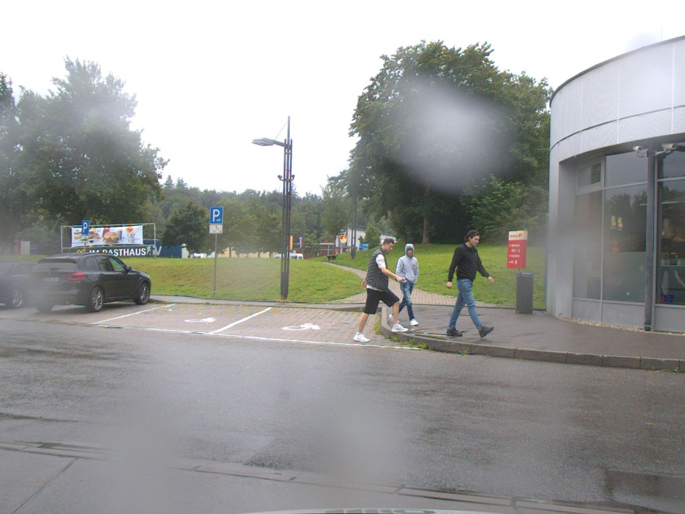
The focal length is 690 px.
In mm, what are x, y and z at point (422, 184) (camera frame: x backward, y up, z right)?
(-46125, 4609, 5377)

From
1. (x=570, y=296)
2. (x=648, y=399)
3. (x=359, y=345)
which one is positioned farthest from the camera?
(x=570, y=296)

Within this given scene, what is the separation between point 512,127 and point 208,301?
25484 mm

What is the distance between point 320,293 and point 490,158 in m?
25.3

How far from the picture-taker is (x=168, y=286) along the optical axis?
29137 millimetres

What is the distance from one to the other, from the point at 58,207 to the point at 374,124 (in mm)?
31158

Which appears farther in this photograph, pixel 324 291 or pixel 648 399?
pixel 324 291

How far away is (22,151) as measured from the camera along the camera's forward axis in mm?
58133

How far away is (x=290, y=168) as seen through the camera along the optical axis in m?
23.2

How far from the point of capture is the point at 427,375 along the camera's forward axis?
30.0ft

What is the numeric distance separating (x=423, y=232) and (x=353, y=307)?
1109 inches

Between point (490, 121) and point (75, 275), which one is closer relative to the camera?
point (75, 275)

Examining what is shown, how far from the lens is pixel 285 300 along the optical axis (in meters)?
22.9

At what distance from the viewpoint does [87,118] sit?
59057mm

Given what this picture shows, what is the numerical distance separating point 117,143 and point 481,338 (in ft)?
144

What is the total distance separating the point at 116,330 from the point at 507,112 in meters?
33.5

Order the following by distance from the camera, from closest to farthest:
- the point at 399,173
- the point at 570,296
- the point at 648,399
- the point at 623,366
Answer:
1. the point at 648,399
2. the point at 623,366
3. the point at 570,296
4. the point at 399,173

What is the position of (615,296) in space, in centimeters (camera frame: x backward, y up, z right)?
(-1512, -83, 596)

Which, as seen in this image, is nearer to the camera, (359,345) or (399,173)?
(359,345)

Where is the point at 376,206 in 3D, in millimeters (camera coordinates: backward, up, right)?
(-55902, 3901, 2745)

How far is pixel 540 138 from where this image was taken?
44236 millimetres

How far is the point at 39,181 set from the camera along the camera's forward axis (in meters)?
49.4

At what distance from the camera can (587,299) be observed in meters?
16.3
